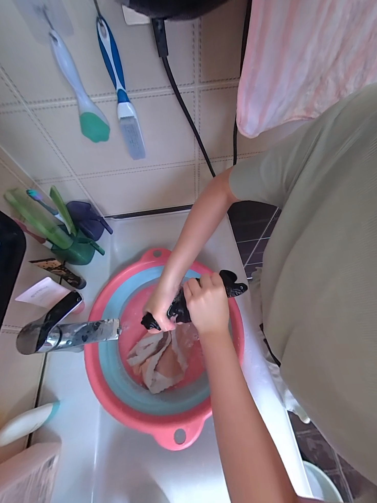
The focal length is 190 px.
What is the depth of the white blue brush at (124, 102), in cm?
32.4
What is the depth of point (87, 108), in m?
0.298
